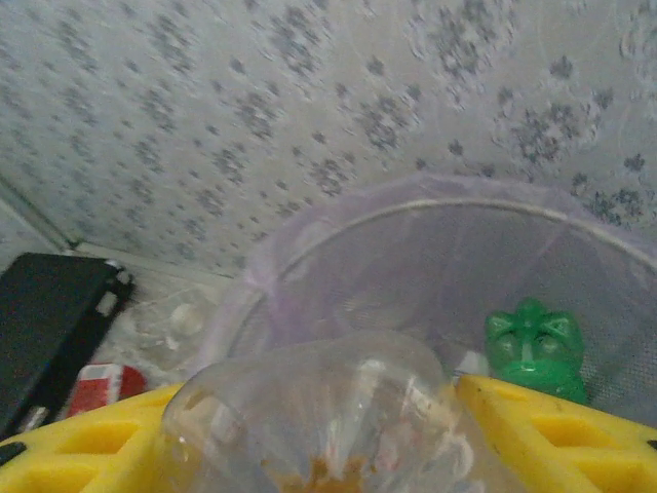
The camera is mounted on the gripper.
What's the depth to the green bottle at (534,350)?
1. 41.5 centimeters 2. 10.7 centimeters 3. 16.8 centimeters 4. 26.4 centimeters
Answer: 4
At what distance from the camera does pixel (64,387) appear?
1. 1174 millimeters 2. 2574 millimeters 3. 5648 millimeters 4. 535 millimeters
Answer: 4
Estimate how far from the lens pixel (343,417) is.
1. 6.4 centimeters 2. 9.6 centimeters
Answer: 1
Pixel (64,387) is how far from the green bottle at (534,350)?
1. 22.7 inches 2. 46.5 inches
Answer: 1
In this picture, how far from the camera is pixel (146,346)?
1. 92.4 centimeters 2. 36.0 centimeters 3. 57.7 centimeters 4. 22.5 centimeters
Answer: 3
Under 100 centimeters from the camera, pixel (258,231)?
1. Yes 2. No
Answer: 1
